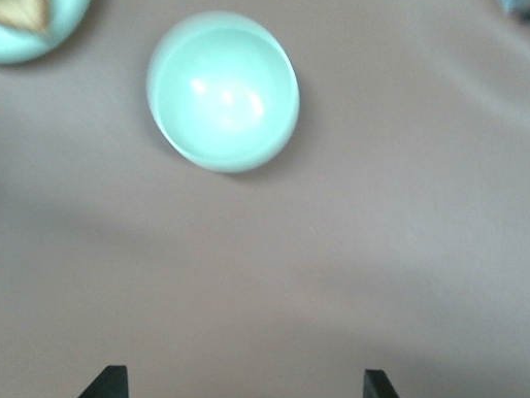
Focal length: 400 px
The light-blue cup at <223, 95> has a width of 139 mm.
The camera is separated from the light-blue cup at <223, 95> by 409 mm.
